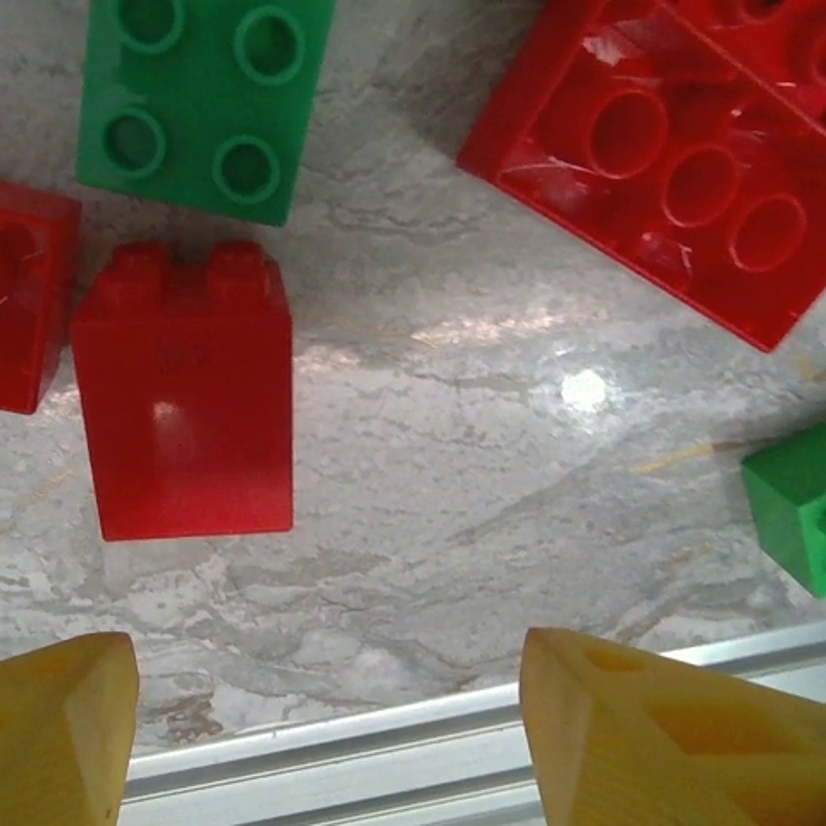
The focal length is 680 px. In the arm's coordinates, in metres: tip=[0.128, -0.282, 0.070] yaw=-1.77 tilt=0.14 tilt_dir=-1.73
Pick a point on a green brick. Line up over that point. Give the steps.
Green brick: pixel (198, 93)
Spot straight below the gripper: (286, 464)
Gap right in the image ≈ -0.012 m
Gap up in the image ≈ 0.072 m
Image right, in the arm's axes = (cos(yaw), sin(yaw)) = (cos(-1.77), sin(-1.77)) = (-0.198, -0.980)
Image up, in the arm's axes = (-sin(yaw), cos(yaw)) = (0.980, -0.198)
Move = gap right × image right + gap up × image up = -0.012 × (-0.198, -0.980) + 0.072 × (0.980, -0.198) = (0.073, -0.002) m
New position = tip + move = (0.128, -0.282) + (0.073, -0.002) = (0.201, -0.284) m
Length of the move = √(0.073² + (-0.002)²) = 0.073 m
Lined up before the move (within 0.02 m)? 0.073 ≥ 0.02, so no
